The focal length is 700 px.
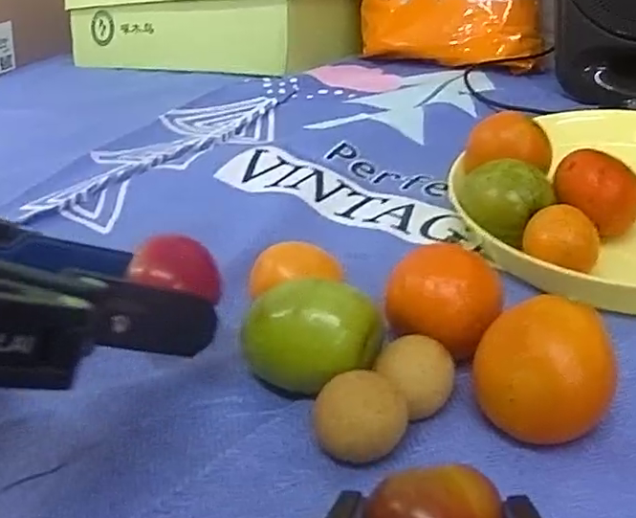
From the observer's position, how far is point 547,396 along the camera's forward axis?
0.184 metres

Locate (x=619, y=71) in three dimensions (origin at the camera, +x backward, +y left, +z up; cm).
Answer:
(-44.4, -20.0, 13.3)

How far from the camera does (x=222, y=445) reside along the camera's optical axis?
0.207 metres

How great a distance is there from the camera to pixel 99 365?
24.8 centimetres

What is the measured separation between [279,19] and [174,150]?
0.162 m

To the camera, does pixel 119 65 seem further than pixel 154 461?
Yes

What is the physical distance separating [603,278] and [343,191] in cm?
14.3

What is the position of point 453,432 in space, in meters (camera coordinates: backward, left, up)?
(-0.203, -0.040, -0.051)

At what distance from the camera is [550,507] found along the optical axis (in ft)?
0.571

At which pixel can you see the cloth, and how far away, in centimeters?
(184, 426), 21.5 centimeters

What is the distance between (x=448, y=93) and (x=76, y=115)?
0.278 metres

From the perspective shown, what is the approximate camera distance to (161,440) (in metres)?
0.211

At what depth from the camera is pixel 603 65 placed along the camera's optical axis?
1.470ft

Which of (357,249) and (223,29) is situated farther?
(223,29)

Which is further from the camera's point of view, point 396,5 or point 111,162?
point 396,5

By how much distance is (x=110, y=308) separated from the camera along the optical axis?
0.169 meters

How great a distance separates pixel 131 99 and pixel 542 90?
0.310 metres

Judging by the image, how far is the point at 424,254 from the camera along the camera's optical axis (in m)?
0.237
